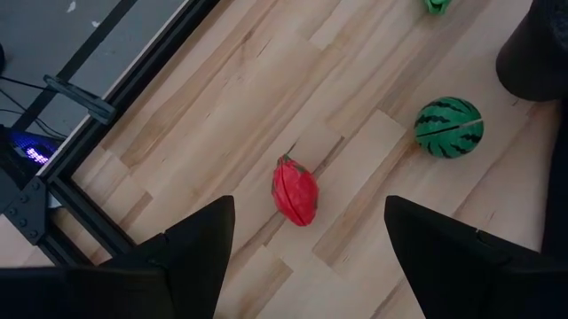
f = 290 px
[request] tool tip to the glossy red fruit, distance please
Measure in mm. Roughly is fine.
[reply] Distance is 181 millimeters.
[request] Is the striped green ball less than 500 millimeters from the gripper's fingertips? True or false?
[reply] True
